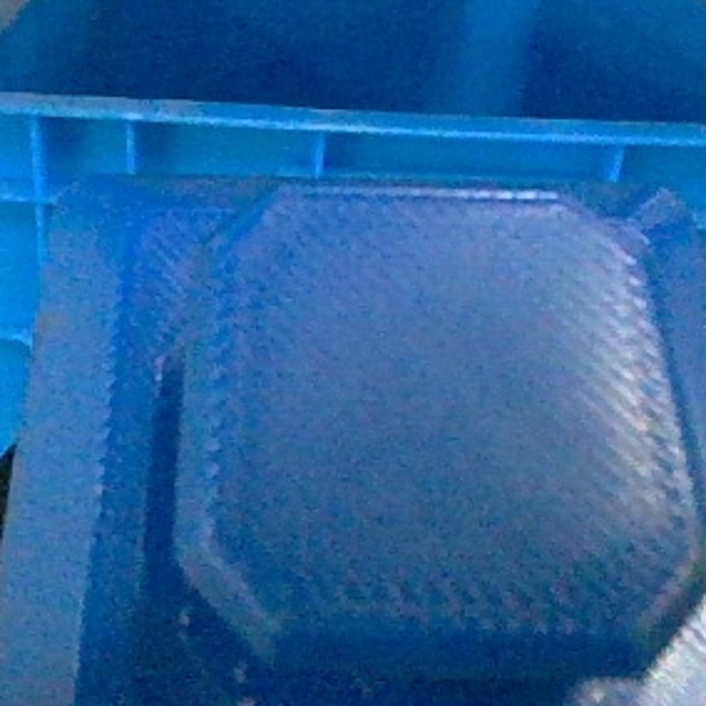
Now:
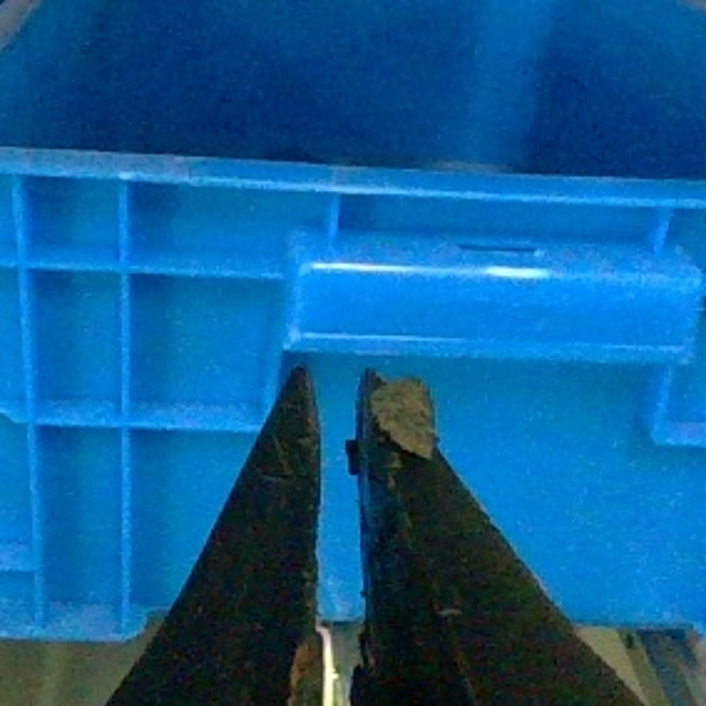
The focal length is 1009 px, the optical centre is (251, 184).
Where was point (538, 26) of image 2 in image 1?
[524, 8]
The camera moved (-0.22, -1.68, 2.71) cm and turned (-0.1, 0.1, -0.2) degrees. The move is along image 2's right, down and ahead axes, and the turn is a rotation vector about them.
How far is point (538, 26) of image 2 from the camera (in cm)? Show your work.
In image 1: (524, 8)
Lens distortion: small
With the camera's turn undone = (524, 8) rotated by (0.1, -0.1, 0.2) degrees = (523, 7)
Parallax in y = 7 - 26 = -19 px
Pixels from centre = 7 - 184 = -177 px
Depth = (focal length * move down - pixels from centre * move ahead) / parallax = (1009 * (-1.68) - (-177) * 2.71) / (-19) = (-1695.12 - (-479.67)) / (-19) = -1215.45 / (-19) = 64.0 cm
